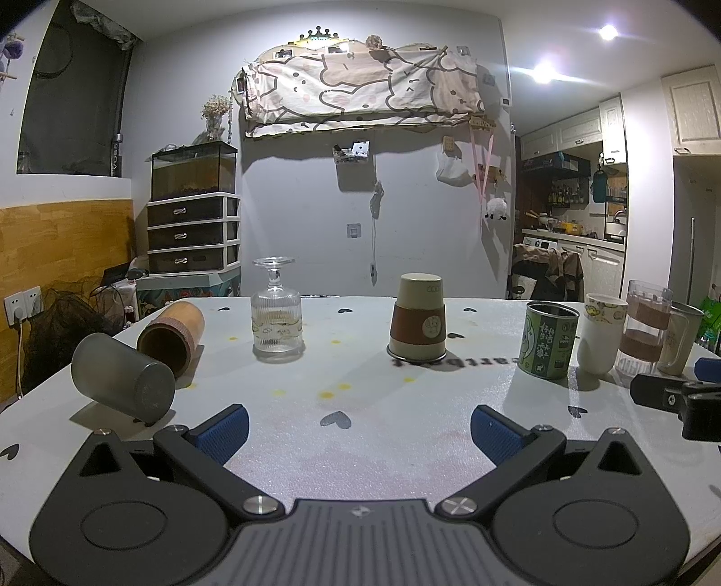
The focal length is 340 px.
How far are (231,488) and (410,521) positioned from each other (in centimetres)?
3.9

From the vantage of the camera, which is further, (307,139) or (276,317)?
(307,139)

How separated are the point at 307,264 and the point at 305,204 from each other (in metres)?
0.238

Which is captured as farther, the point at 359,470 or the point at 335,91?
the point at 335,91

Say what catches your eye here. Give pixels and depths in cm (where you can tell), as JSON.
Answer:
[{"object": "white foam-covered table", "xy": [361, 451], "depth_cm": 26.0}, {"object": "frosted grey cup", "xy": [123, 377], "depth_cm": 24.7}, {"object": "bamboo cup", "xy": [171, 331], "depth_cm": 37.6}, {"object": "paper cup", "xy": [418, 318], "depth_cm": 41.3}, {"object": "ribbed clear glass", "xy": [276, 311]}]

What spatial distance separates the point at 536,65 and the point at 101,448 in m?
2.366

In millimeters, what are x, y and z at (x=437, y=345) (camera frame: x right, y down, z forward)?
(99, 20, 424)

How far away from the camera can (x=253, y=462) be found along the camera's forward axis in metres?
0.240

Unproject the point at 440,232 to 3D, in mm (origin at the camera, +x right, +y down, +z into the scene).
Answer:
(318, -382, 1268)

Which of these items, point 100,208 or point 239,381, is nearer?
point 239,381

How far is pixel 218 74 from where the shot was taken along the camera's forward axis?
1.031 m

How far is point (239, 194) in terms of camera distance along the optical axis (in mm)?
1218

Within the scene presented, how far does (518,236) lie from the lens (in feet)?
10.225

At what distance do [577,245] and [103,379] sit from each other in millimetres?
2798

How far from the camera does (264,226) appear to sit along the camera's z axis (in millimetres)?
1266

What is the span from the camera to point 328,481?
0.738ft

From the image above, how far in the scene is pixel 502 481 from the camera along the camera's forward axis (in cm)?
6.8

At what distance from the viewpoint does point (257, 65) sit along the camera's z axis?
1.017m
